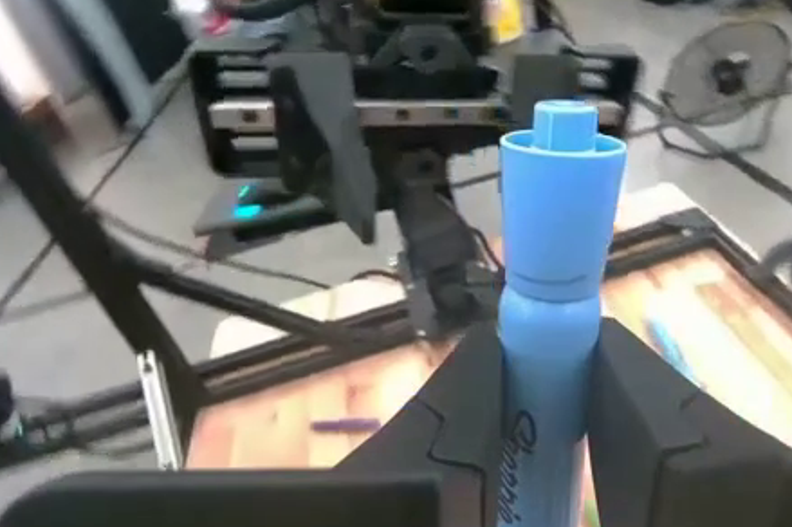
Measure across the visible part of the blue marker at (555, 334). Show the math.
Physical size ≈ 1.6 cm
Edge pixels: (500, 334), (597, 335)
Apparent size = √((597 − 500)² + (335 − 334)²) = 97 px
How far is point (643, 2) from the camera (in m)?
4.985
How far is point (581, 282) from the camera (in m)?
0.090
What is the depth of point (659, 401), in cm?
7.3
